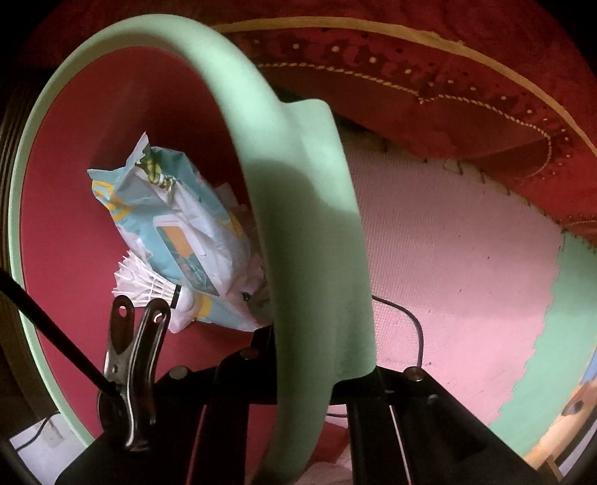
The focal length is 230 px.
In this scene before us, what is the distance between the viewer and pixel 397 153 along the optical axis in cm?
26.2

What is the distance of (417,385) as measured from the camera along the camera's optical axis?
2.46 inches

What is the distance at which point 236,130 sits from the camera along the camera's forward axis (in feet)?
0.150

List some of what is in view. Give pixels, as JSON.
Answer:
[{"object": "crumpled wrapper", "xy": [175, 228]}]

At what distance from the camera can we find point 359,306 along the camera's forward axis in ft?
0.202

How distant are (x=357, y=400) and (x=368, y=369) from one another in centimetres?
1.2

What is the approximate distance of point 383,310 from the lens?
0.265m

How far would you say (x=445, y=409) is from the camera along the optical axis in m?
0.049

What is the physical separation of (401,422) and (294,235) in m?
0.072

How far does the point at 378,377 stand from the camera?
67mm

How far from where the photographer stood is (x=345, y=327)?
0.203 ft

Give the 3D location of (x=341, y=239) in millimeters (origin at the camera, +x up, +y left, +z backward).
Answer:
(4, -12, -58)

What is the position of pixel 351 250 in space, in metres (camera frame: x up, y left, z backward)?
(0.001, -0.016, -0.059)
